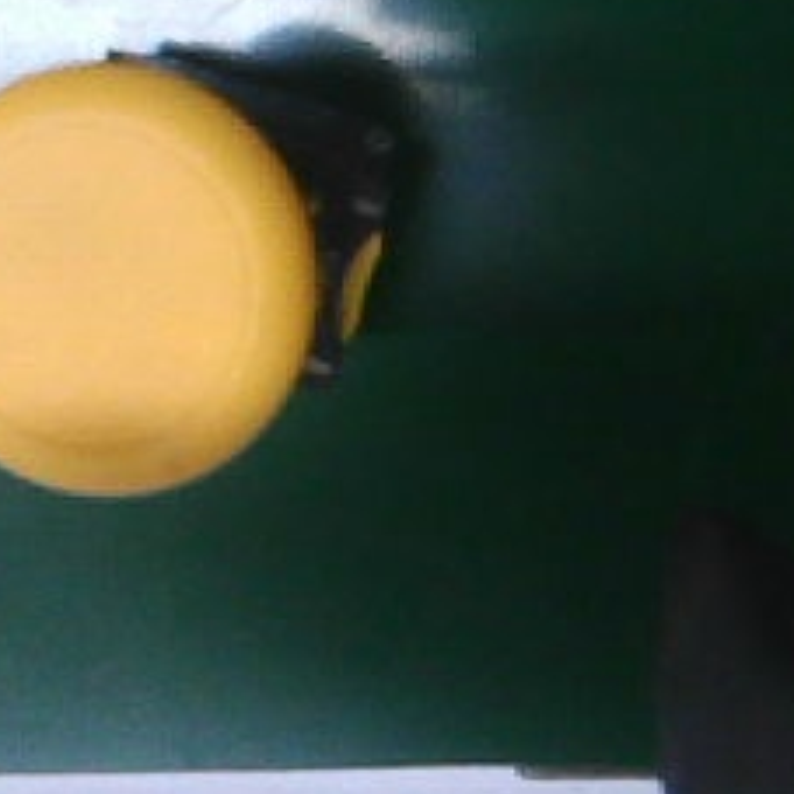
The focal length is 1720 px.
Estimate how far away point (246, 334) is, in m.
0.155
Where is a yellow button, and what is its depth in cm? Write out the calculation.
Location: (103, 236)
Edges: (106, 64), (106, 494)
Size in pixels = 494 - 64 = 430 px
True size ≈ 4.0 cm
Distance from the camera = focal length × true size / size in pixels = 1720 × 4.0 / 430 = 16.0 cm
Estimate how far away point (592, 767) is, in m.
0.221
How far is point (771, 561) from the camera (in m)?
0.106
